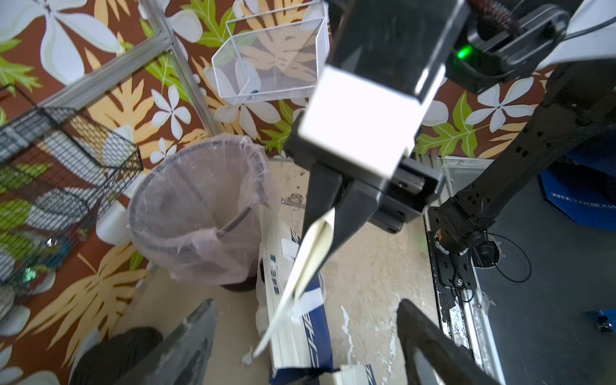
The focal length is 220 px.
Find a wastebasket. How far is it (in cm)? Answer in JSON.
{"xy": [193, 209], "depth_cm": 50.5}
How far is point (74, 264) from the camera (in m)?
0.451
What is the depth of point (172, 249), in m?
0.309
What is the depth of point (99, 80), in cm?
44.5
